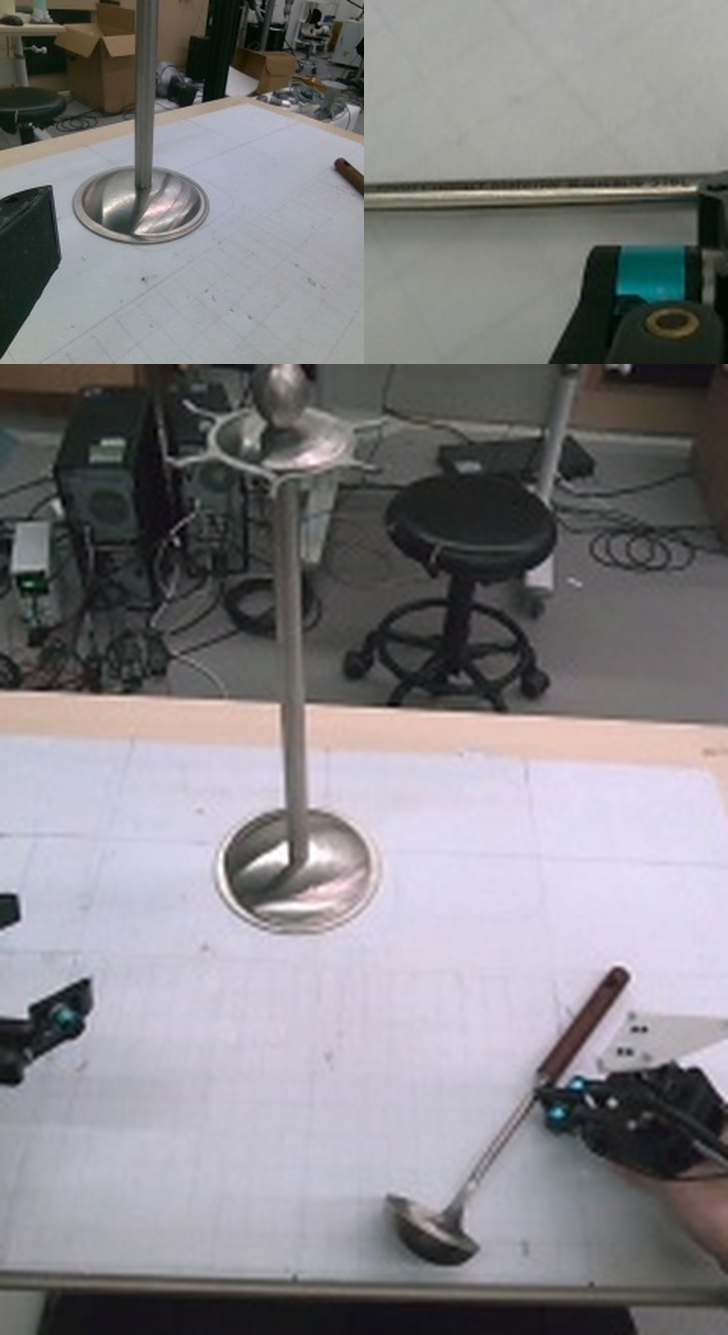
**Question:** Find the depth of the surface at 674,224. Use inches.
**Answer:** 4.1 inches

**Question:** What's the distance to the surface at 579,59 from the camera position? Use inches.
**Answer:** 5.5 inches

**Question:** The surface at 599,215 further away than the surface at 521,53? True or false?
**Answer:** false

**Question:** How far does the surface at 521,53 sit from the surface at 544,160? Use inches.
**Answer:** 1.1 inches

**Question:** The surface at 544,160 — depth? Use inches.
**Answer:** 5.1 inches

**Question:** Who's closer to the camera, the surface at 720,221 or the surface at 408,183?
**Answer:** the surface at 720,221

